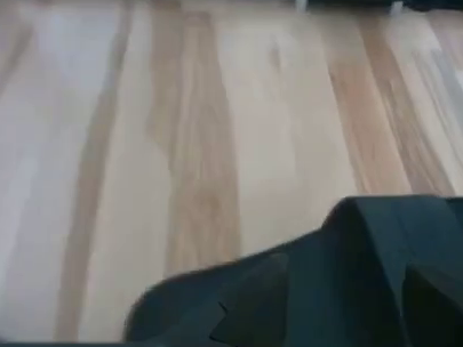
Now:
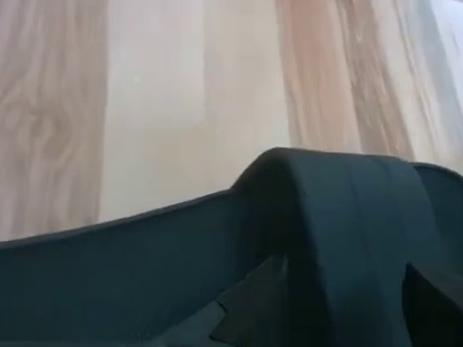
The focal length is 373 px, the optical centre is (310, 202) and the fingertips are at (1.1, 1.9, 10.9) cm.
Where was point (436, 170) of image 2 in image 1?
out of view
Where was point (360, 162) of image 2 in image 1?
[403, 201]
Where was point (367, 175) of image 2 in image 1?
[410, 205]
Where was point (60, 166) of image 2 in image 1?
[217, 227]
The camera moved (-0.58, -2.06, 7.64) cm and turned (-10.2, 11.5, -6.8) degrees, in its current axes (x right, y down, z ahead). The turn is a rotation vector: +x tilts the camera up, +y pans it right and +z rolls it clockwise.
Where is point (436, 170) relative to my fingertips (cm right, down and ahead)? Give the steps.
Same point in image 1: out of view, so can't triangulate
Depth by eye ≈ 18.1 cm
Right of the camera = (x - centre x) * depth / focal length = (436 - 310) * 18.1 / 373 = 6.1 cm
Down from the camera = (y - centre y) * depth / focal length = (170 - 202) * 18.1 / 373 = -1.6 cm
Offset = (right, down, depth) - fingertips = (6.1, -1.6, 18.1) - (1.1, 1.9, 10.9) = (5.0, -3.5, 7.2) cm
Would closing now pinch that exact spot? no
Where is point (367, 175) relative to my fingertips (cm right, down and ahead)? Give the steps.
Same point in image 1: (410, 205)
Lens distortion: small
Without the rotation = (410, 205) rotated by (10.2, -11.5, 6.8) degrees = (336, 146)
Disparity in x = 336 - 367 = -31 px
Pixels from centre = 336 - 310 = 26 px
Depth = (focal length * move right - pixels from centre * move ahead) / disparity = (373 * (-0.58) - 26 * 7.64) / (-31) = (-216.34 - 198.64) / (-31) = -414.98 / (-31) = 13.4 cm
Right of the camera = (x - centre x) * depth / focal length = (367 - 310) * 13.4 / 373 = 2.0 cm
Down from the camera = (y - centre y) * depth / focal length = (175 - 202) * 13.4 / 373 = -1.0 cm
Offset = (right, down, depth) - fingertips = (2.0, -1.0, 13.4) - (1.1, 1.9, 10.9) = (0.9, -2.9, 2.5) cm
Would closing now pinch that exact spot? no
